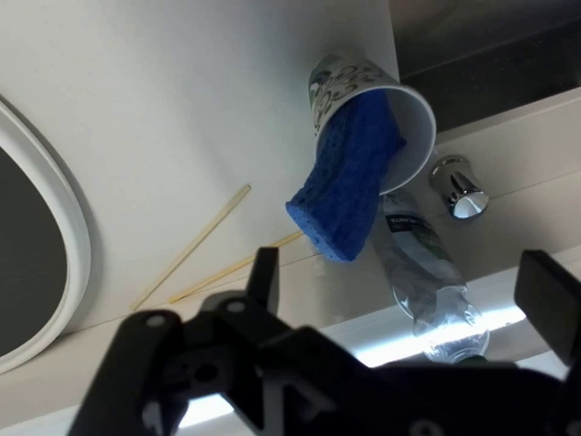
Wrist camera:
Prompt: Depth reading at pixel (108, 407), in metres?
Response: 0.084

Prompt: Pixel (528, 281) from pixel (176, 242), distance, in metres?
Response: 0.396

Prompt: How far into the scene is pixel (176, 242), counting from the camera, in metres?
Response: 0.487

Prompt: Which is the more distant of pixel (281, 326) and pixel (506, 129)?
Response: pixel (506, 129)

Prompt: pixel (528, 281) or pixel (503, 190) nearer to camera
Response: pixel (528, 281)

